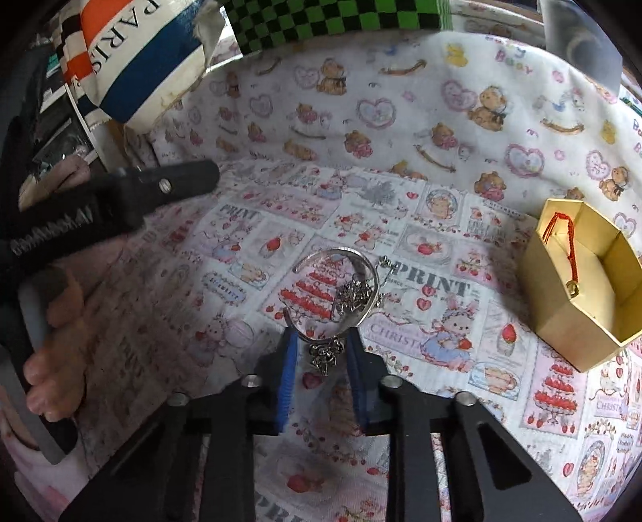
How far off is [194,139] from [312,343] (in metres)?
0.36

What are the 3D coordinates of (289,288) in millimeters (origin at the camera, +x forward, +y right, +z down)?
(162, -21, 12)

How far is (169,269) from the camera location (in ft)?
0.66

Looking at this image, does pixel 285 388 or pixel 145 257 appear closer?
pixel 285 388

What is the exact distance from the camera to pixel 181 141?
1.108 feet

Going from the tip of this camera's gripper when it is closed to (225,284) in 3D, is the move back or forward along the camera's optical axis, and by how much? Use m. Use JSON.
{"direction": "forward", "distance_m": 0.041}

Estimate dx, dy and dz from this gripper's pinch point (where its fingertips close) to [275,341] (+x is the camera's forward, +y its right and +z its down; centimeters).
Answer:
(1.1, -2.8, 0.5)

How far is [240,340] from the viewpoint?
0.469ft

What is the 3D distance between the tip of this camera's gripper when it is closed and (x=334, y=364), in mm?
15

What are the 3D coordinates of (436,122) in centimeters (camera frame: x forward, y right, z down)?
(15.4, 9.2, -11.8)

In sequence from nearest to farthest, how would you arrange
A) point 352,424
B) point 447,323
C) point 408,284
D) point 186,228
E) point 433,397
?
point 433,397 < point 352,424 < point 447,323 < point 408,284 < point 186,228

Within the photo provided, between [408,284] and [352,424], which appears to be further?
[408,284]

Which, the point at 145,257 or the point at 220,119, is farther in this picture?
the point at 220,119

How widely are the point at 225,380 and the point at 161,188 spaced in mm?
108

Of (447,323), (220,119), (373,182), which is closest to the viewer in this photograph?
(447,323)

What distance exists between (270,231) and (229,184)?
0.394 ft

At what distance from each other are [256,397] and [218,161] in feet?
1.20

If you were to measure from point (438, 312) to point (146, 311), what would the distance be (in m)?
0.23

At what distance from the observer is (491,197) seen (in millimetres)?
177

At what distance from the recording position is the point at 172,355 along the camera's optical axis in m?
0.14

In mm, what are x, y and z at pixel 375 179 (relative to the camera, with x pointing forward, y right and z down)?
(214, 51, -85)

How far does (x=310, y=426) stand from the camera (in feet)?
0.35

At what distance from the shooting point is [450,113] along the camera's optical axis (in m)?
0.14

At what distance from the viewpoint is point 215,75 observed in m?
0.20

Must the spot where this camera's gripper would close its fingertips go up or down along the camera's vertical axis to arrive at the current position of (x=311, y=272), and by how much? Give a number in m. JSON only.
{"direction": "up", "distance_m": 0.035}

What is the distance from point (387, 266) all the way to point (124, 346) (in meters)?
0.23

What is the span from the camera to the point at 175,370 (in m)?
0.14
